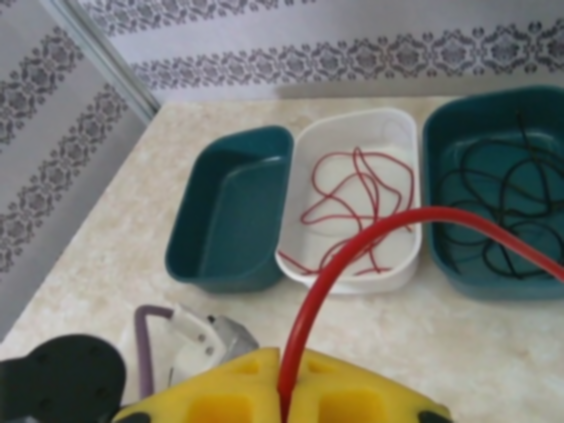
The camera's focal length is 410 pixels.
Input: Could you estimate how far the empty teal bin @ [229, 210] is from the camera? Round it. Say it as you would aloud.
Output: twenty-five inches
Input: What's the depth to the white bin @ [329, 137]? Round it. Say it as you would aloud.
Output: twenty-three inches
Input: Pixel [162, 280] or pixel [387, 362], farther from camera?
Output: pixel [162, 280]
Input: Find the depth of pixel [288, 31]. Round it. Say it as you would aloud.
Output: twenty-four inches
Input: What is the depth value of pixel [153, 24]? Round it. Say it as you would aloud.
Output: twenty-eight inches
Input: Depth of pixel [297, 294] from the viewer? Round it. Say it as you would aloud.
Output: twenty inches
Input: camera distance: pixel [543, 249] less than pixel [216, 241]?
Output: yes
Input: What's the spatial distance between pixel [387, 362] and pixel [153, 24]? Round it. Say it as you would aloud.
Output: twenty-six inches
